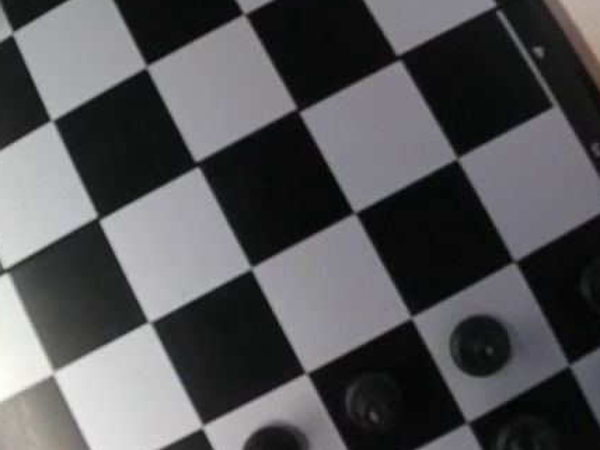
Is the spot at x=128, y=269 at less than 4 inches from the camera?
nope

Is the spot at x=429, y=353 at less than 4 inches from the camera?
nope

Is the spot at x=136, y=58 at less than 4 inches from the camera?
nope

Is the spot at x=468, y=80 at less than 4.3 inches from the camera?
nope

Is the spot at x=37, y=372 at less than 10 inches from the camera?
yep

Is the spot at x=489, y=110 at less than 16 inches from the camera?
yep

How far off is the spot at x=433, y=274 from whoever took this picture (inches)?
Looks like 7.4 inches.

